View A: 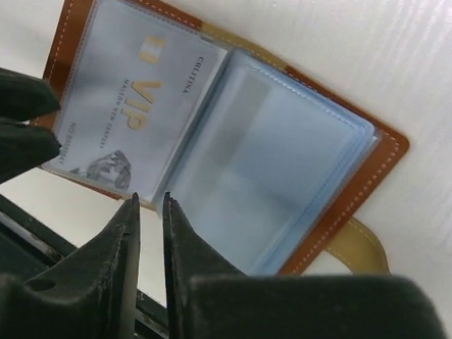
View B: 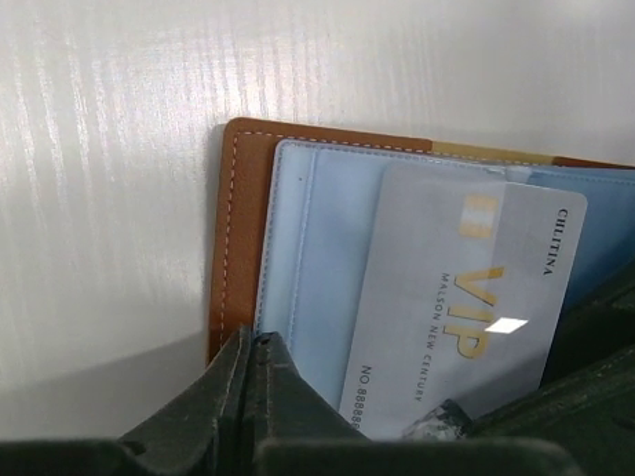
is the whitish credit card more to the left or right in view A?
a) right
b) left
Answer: b) left
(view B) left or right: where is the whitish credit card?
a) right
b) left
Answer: a) right
